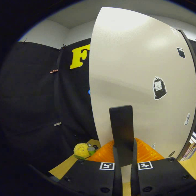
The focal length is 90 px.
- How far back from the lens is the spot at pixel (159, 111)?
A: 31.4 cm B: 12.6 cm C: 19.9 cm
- B
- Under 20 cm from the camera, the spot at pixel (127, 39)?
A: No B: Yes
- B
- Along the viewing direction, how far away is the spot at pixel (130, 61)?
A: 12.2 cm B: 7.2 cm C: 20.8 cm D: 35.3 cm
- A
